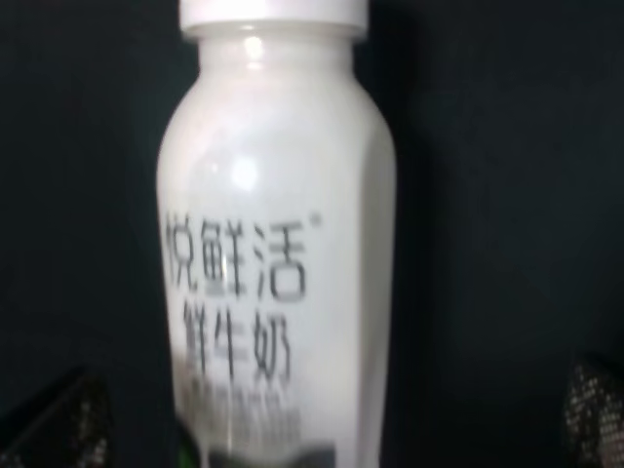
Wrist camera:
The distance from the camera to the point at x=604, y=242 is 17.1 cm.
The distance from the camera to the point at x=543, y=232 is 16.9 cm.
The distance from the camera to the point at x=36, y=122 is 15.7 cm.
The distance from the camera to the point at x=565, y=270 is 17.3 cm.
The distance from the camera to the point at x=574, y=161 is 16.4 cm.
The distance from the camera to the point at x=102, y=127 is 15.8 cm.
